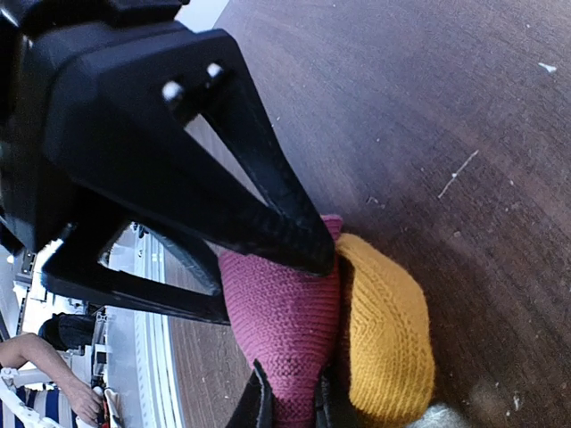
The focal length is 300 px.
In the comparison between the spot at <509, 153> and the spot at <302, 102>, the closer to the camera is the spot at <509, 153>.
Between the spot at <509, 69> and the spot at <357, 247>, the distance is 7.0 cm.
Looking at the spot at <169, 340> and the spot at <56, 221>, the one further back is the spot at <169, 340>.
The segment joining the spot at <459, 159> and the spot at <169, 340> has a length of 24.4 cm.
